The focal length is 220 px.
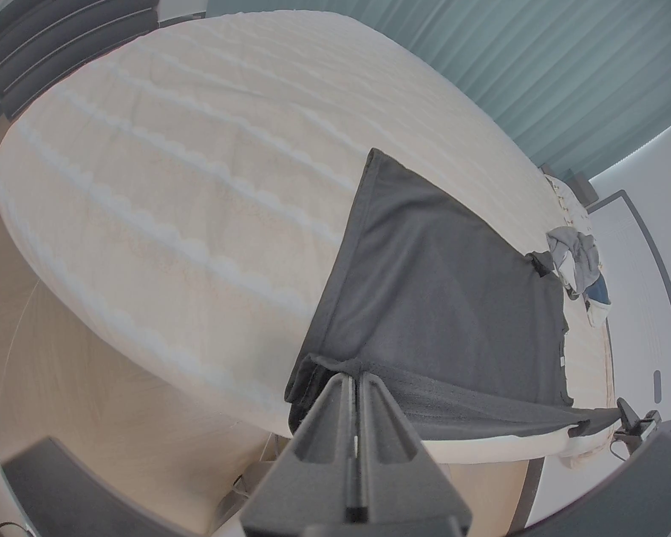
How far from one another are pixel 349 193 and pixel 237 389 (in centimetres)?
22.2

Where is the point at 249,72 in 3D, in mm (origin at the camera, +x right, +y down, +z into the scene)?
(-144, -311, 269)

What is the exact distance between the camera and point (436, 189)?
1.001 feet

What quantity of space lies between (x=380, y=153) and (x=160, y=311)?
306mm

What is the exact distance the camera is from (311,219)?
215mm

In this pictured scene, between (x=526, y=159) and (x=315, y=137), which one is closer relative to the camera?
(x=315, y=137)

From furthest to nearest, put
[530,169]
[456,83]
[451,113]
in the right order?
[456,83] → [530,169] → [451,113]

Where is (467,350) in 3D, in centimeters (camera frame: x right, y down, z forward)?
(15.1, 9.6, 22.1)

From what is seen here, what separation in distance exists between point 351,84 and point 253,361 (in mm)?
488

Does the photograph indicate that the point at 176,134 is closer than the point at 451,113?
Yes

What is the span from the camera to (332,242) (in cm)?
21.5

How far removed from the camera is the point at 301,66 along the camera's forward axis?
1.071ft

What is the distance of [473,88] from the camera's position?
1008 mm

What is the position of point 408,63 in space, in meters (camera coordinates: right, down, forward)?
(0.269, -0.809, 0.636)

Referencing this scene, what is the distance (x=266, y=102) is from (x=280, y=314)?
0.899ft

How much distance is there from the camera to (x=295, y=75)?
0.31 metres

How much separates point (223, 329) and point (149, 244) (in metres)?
0.09

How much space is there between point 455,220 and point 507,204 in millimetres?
312

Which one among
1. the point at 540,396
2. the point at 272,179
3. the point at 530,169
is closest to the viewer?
the point at 272,179

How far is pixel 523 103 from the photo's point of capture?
92.1cm

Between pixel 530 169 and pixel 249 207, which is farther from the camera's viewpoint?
pixel 530 169

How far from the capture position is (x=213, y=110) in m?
0.21

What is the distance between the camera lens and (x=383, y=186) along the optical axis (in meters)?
0.26
